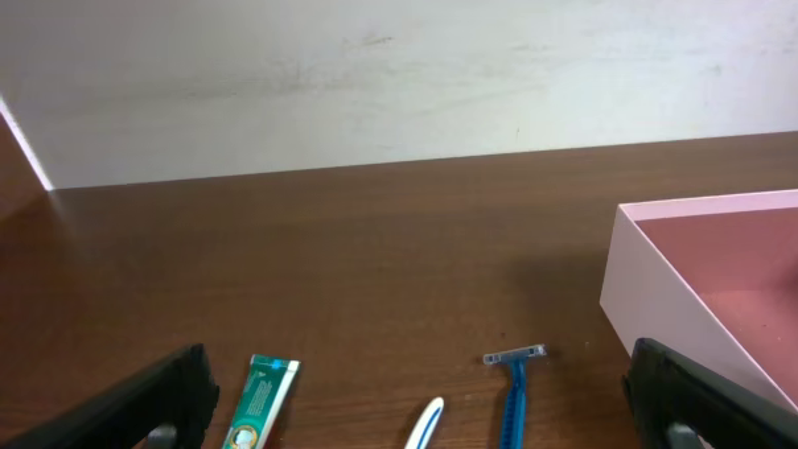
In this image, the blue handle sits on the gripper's right.
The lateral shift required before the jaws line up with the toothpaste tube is 106 millimetres left.
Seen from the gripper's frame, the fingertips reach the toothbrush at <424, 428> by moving 1 millimetre right, 155 millimetres down and 101 millimetres forward.
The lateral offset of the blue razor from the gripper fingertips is 63 millimetres right.
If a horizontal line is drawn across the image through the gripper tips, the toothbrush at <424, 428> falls below it.
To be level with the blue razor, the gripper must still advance 149 millimetres.
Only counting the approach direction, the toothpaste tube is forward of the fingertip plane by 149 millimetres.
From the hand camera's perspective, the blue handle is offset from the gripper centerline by 152 millimetres down.
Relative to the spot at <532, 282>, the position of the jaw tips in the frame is lower.
